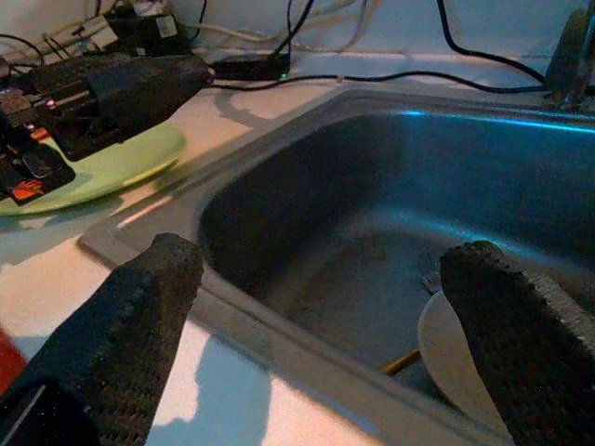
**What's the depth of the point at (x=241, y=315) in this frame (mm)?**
211 millimetres

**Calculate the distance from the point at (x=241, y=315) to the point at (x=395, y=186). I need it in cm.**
35.0 centimetres

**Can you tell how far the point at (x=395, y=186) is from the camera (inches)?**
19.8 inches

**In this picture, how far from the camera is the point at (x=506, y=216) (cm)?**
44.4 centimetres

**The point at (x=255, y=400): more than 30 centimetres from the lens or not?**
no

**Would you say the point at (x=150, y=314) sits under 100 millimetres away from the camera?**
yes

